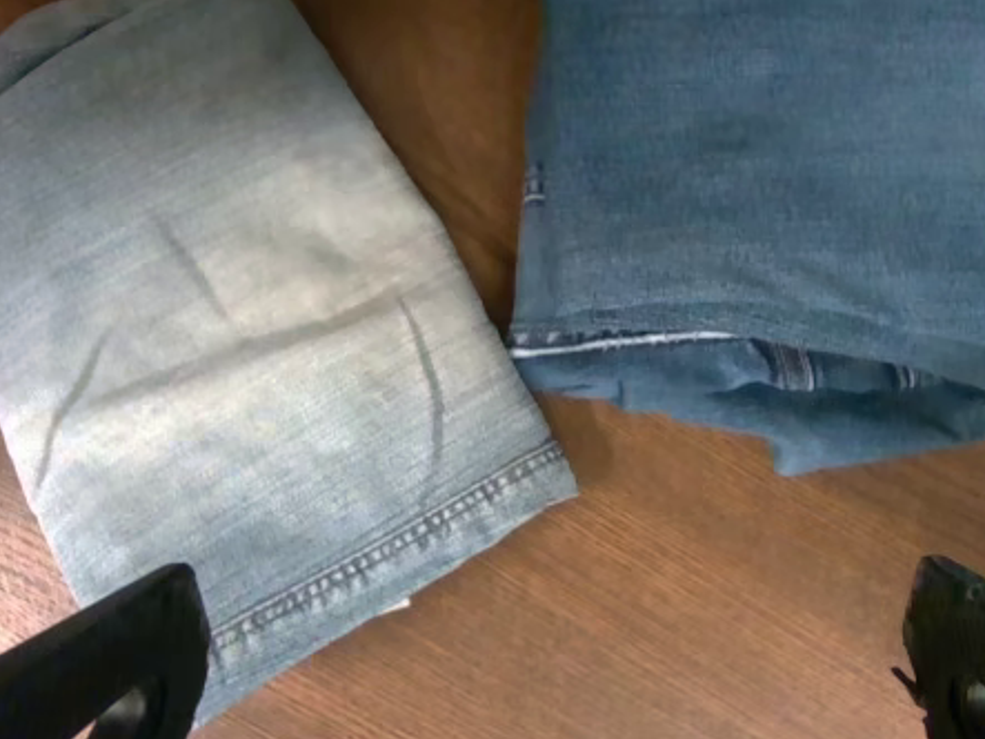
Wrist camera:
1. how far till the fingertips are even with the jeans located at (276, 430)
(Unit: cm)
About 13.6 centimeters, forward only.
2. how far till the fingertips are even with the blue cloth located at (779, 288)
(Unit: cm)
About 15.4 centimeters, forward only.
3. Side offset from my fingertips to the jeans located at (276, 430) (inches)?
Something like 3.8 inches left.
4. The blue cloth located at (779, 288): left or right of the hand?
Right, as far as I can tell.
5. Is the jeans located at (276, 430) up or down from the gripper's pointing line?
You'd move down.
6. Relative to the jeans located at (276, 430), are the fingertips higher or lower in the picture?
The fingertips are lower in the picture.
